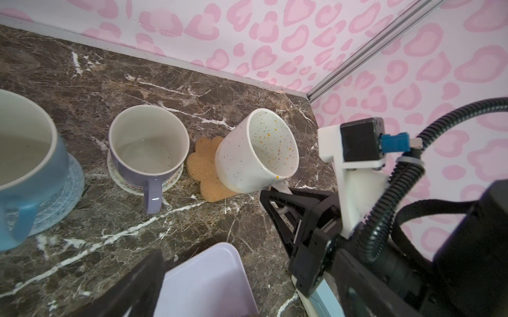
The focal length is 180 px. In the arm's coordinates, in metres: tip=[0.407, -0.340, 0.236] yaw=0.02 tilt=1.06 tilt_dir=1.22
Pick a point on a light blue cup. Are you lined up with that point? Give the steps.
Light blue cup: at (41, 171)
Going straight down, the gripper lands at: (162, 258)
Error right in the picture ≈ -0.124 m
Error up in the picture ≈ 0.060 m
Picture right, in the arm's axes = (cos(yaw), sin(yaw)) = (cos(0.02), sin(0.02)) = (1.000, 0.020)
Picture up, in the arm's axes = (-sin(yaw), cos(yaw)) = (-0.020, 1.000)
Move = error right × picture right + error up × picture up = -0.124 × (1.000, 0.020) + 0.060 × (-0.020, 1.000) = (-0.125, 0.058) m
Target = tip + move = (0.407, -0.340) + (-0.125, 0.058) = (0.282, -0.282) m
Distance to move = √((-0.125)² + 0.058²) = 0.138 m
Lined up (within 0.02 m)? 0.138 ≥ 0.02, so no
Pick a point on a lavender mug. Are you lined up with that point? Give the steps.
Lavender mug: at (149, 135)
Going straight down, the gripper lands at: (162, 258)
Error right in the picture ≈ -0.058 m
Error up in the picture ≈ 0.161 m
Picture right, in the arm's axes = (cos(yaw), sin(yaw)) = (cos(0.02), sin(0.02)) = (1.000, 0.020)
Picture up, in the arm's axes = (-sin(yaw), cos(yaw)) = (-0.020, 1.000)
Move = error right × picture right + error up × picture up = -0.058 × (1.000, 0.020) + 0.161 × (-0.020, 1.000) = (-0.061, 0.160) m
Target = tip + move = (0.407, -0.340) + (-0.061, 0.160) = (0.346, -0.180) m
Distance to move = √((-0.061)² + 0.160²) = 0.171 m
Lined up (within 0.02 m)? 0.171 ≥ 0.02, so no
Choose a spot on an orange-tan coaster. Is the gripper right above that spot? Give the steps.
Orange-tan coaster: at (202, 172)
Going straight down, the gripper lands at: (162, 258)
Error right in the picture ≈ 0.040 m
Error up in the picture ≈ 0.131 m
Picture right, in the arm's axes = (cos(yaw), sin(yaw)) = (cos(0.02), sin(0.02)) = (1.000, 0.020)
Picture up, in the arm's axes = (-sin(yaw), cos(yaw)) = (-0.020, 1.000)
Move = error right × picture right + error up × picture up = 0.040 × (1.000, 0.020) + 0.131 × (-0.020, 1.000) = (0.037, 0.132) m
Target = tip + move = (0.407, -0.340) + (0.037, 0.132) = (0.444, -0.208) m
Distance to move = √(0.037² + 0.132²) = 0.137 m
Lined up (within 0.02 m)? 0.137 ≥ 0.02, so no
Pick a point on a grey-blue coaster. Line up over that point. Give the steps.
Grey-blue coaster: at (55, 208)
Going straight down, the gripper lands at: (162, 258)
Error right in the picture ≈ -0.131 m
Error up in the picture ≈ 0.051 m
Picture right, in the arm's axes = (cos(yaw), sin(yaw)) = (cos(0.02), sin(0.02)) = (1.000, 0.020)
Picture up, in the arm's axes = (-sin(yaw), cos(yaw)) = (-0.020, 1.000)
Move = error right × picture right + error up × picture up = -0.131 × (1.000, 0.020) + 0.051 × (-0.020, 1.000) = (-0.132, 0.048) m
Target = tip + move = (0.407, -0.340) + (-0.132, 0.048) = (0.275, -0.292) m
Distance to move = √((-0.132)² + 0.048²) = 0.140 m
Already lined up (within 0.02 m)? 0.140 ≥ 0.02, so no
